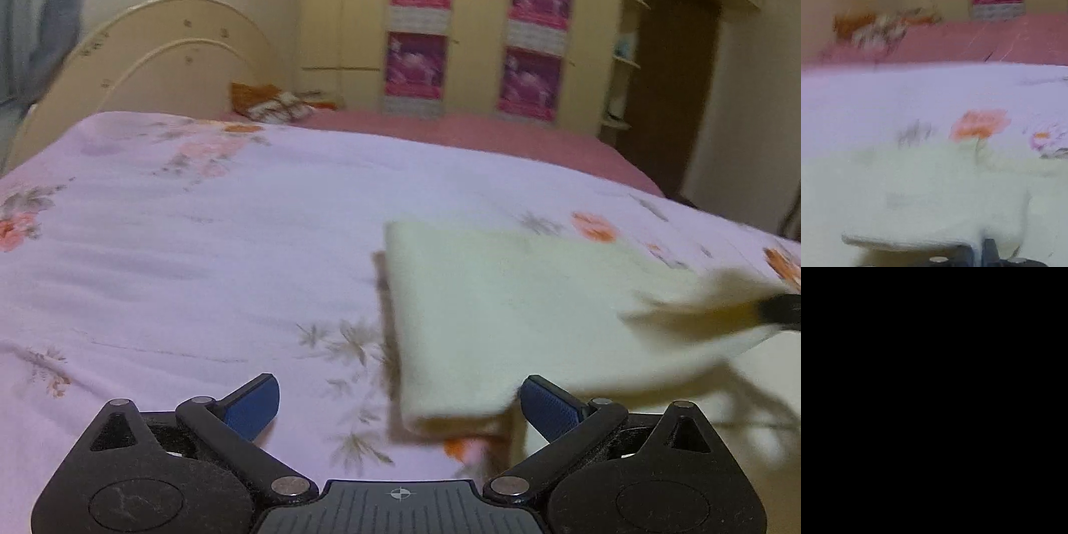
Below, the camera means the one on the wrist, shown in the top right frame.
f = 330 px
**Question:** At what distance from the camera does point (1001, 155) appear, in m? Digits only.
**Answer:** 0.264

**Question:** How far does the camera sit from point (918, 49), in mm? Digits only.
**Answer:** 1611

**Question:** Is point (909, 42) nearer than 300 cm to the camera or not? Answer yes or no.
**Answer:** Yes

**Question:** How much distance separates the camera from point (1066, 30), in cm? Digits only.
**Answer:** 140.3

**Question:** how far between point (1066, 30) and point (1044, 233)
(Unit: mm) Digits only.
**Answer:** 1443

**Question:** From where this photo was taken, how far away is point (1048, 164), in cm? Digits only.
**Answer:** 24.5

